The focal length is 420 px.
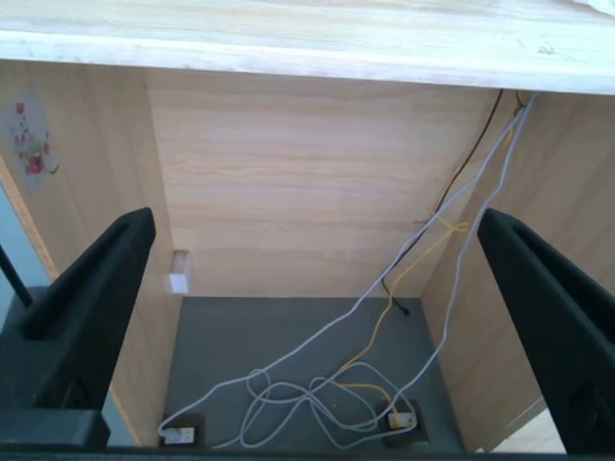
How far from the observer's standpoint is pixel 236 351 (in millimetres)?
1249

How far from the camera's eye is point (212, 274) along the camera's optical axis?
1277 mm

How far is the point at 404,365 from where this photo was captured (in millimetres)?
1274

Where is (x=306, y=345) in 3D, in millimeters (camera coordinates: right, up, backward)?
(-1, -343, -1282)

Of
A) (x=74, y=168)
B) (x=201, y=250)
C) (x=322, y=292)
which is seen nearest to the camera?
(x=74, y=168)

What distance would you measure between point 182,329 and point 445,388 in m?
0.78

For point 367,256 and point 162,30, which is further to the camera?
point 367,256

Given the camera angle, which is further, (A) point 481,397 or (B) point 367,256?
(B) point 367,256

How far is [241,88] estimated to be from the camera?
2.895 ft

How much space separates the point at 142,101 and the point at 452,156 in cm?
70.5

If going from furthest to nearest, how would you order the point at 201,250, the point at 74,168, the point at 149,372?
the point at 201,250, the point at 149,372, the point at 74,168

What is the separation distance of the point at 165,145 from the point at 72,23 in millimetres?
684

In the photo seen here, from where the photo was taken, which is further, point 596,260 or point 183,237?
point 183,237

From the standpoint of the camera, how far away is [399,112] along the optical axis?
955mm

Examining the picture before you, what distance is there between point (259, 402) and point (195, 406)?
0.17 meters

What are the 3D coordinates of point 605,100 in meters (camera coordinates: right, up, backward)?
(0.501, 0.219, -0.752)

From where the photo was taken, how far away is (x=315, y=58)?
11.55 inches

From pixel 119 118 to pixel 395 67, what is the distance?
1.749 ft

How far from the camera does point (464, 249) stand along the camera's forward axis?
3.813 feet

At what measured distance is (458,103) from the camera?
37.45 inches

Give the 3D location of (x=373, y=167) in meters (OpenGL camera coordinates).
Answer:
(0.159, 0.152, -1.052)

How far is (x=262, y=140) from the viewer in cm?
96.9

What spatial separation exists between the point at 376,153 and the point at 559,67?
27.86 inches
